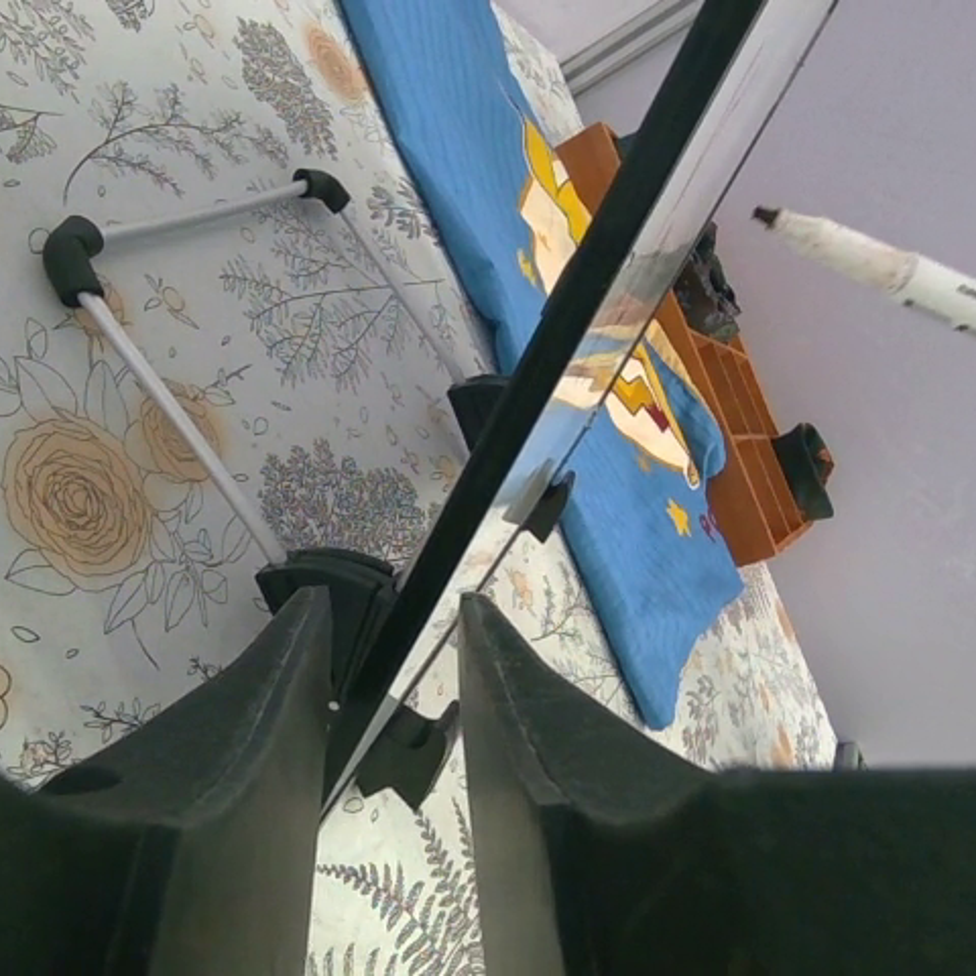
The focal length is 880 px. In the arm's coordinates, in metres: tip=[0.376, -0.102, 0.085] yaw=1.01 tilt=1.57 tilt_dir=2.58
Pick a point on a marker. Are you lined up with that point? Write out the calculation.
Marker: at (936, 289)
Where the gripper would land if it went straight down: (398, 606)
Error right in the picture ≈ 0.051 m
Error up in the picture ≈ 0.062 m
Picture right, in the arm's axes = (cos(yaw), sin(yaw)) = (cos(1.01), sin(1.01)) = (0.532, 0.847)
Picture up, in the arm's axes = (-sin(yaw), cos(yaw)) = (-0.847, 0.532)
Move = error right * picture right + error up * picture up = 0.051 * (0.532, 0.847) + 0.062 * (-0.847, 0.532) = (-0.025, 0.076) m
Target = tip + move = (0.376, -0.102) + (-0.025, 0.076) = (0.351, -0.026) m
Length of the move = sqrt((-0.025)^2 + 0.076^2) = 0.080 m
Lined up (within 0.02 m)? 0.080 >= 0.02, so no
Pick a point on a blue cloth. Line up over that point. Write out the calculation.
Blue cloth: at (661, 578)
Where the gripper would land if it went straight down: (398, 606)
Error right in the picture ≈ 0.301 m
Error up in the picture ≈ 0.192 m
Picture right, in the arm's axes = (cos(yaw), sin(yaw)) = (cos(1.01), sin(1.01)) = (0.532, 0.847)
Picture up, in the arm's axes = (-sin(yaw), cos(yaw)) = (-0.847, 0.532)
Move = error right * picture right + error up * picture up = 0.301 * (0.532, 0.847) + 0.192 * (-0.847, 0.532) = (-0.002, 0.357) m
Target = tip + move = (0.376, -0.102) + (-0.002, 0.357) = (0.374, 0.255) m
Length of the move = sqrt((-0.002)^2 + 0.357^2) = 0.357 m
Lined up before the move (within 0.02 m)? 0.357 >= 0.02, so no
